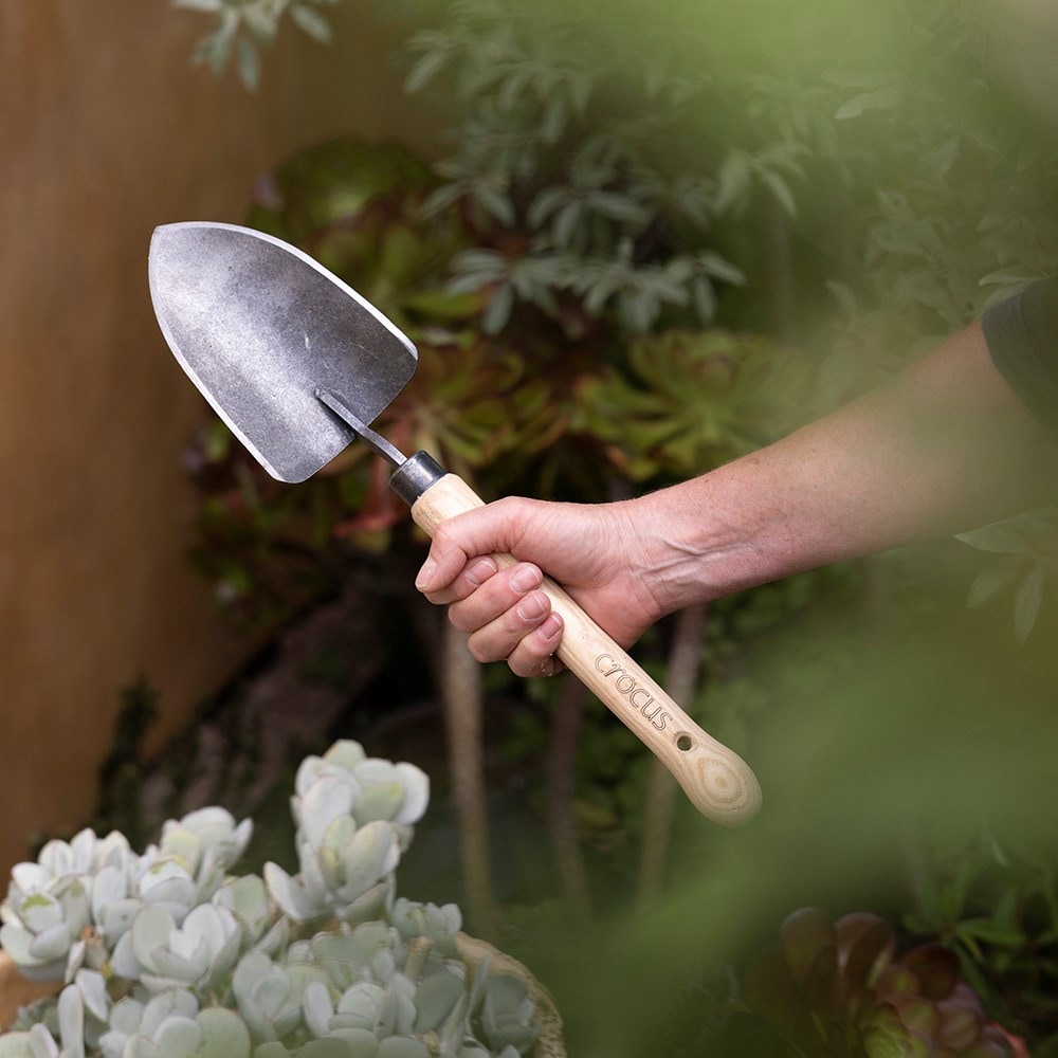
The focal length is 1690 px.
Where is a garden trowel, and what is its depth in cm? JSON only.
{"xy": [331, 400], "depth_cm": 72.2}
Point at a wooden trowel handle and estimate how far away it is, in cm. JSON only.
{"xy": [624, 687], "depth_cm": 66.8}
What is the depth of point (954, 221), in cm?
73.2
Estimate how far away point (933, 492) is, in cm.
63.8
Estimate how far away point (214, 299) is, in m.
0.706
